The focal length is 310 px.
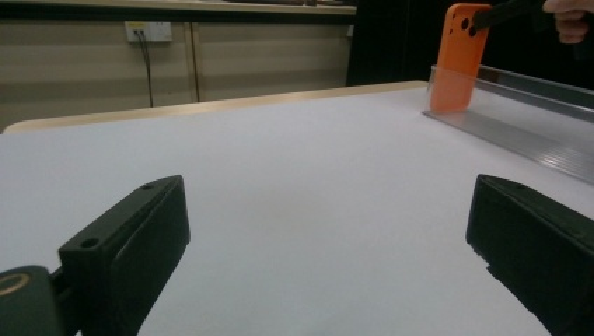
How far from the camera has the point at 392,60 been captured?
152.5 centimetres

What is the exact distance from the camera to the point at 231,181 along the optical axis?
0.285 m

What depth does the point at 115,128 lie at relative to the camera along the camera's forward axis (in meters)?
0.356

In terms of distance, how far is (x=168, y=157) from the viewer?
1.026 ft

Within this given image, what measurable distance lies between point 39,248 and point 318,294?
0.616ft

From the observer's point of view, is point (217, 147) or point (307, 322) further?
point (217, 147)

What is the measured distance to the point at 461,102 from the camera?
41.7 cm

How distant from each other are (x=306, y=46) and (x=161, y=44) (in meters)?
0.753

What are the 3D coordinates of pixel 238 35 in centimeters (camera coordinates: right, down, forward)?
(-28.6, -64.5, 147.5)

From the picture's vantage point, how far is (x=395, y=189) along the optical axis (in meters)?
0.292

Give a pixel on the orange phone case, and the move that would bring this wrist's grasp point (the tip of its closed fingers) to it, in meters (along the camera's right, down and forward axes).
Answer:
(460, 59), offset (0.234, -0.171, 0.340)

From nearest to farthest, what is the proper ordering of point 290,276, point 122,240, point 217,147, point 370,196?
point 122,240 → point 290,276 → point 370,196 → point 217,147

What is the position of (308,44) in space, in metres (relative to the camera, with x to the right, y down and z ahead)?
(0.063, -0.692, 1.691)

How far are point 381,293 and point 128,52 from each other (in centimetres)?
141.1

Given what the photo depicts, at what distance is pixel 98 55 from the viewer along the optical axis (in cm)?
120.2

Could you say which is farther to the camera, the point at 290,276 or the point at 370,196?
the point at 370,196

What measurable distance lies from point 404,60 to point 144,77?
122.5 cm

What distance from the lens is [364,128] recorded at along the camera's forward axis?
412 mm
